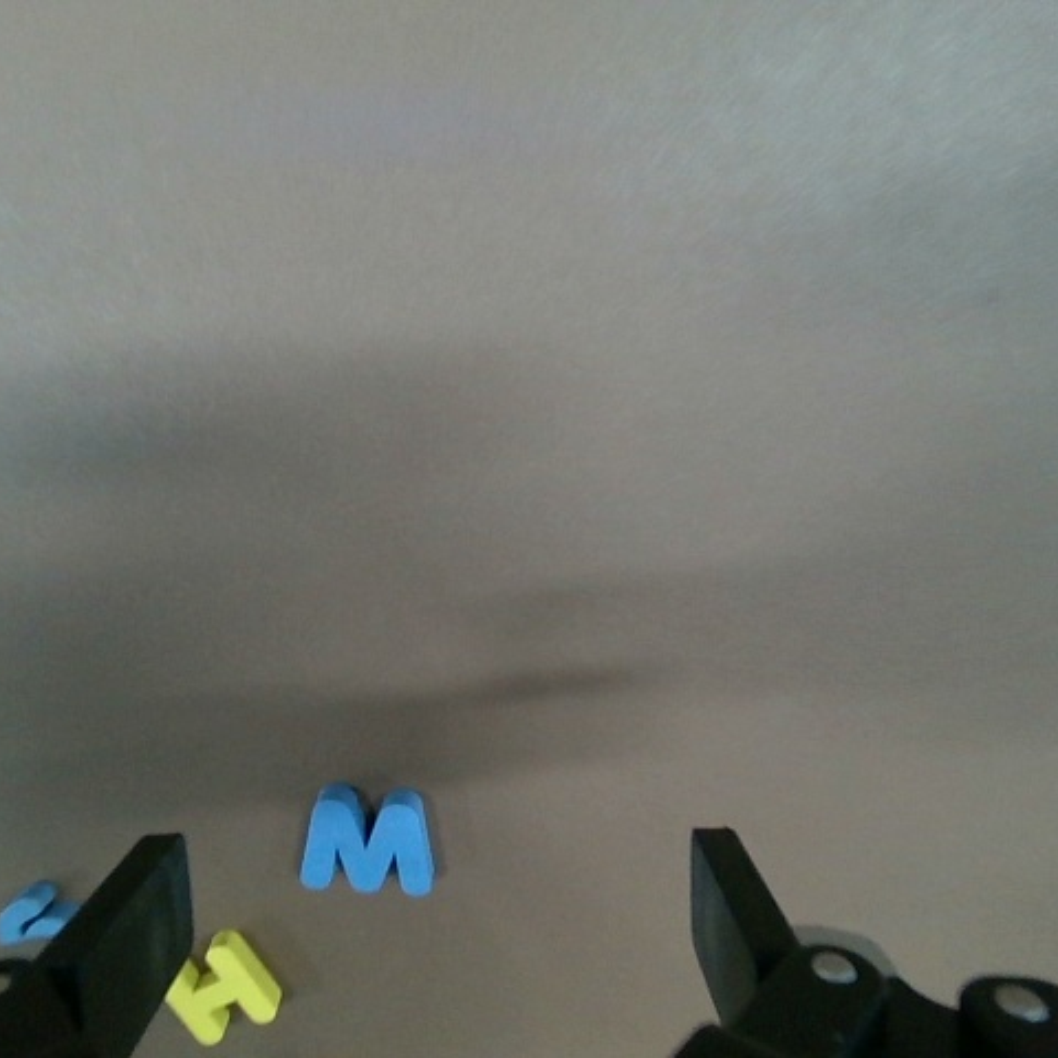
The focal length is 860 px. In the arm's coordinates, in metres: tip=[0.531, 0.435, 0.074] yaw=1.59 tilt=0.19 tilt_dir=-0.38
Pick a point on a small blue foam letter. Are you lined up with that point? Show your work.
Small blue foam letter: pixel (397, 838)
Where the gripper would land: (477, 664)
Error right in the picture ≈ -0.024 m
Error up in the picture ≈ -0.054 m
Picture right, in the arm's axes = (cos(yaw), sin(yaw)) = (cos(1.59), sin(1.59)) = (-0.019, 1.000)
Picture up, in the arm's axes = (-sin(yaw), cos(yaw)) = (-1.000, -0.019)
Move = error right × picture right + error up × picture up = -0.024 × (-0.019, 1.000) + (-0.054) × (-1.000, -0.019) = (0.054, -0.023) m
New position = tip + move = (0.531, 0.435) + (0.054, -0.023) = (0.585, 0.412) m
Distance to move = √(0.054² + (-0.023)²) = 0.059 m
Lined up (within 0.02 m)? 0.059 ≥ 0.02, so no
